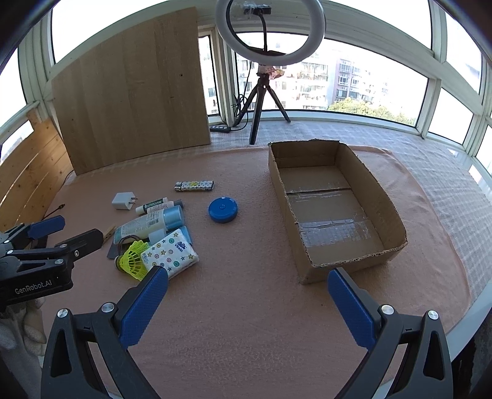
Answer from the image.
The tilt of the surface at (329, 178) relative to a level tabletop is 2°.
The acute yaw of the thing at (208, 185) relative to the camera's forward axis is 82°.
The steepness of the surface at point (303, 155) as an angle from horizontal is 80°.
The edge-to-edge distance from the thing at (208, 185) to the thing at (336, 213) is 112 millimeters.
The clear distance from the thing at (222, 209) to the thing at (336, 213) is 66 millimeters.
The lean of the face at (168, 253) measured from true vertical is 76°.
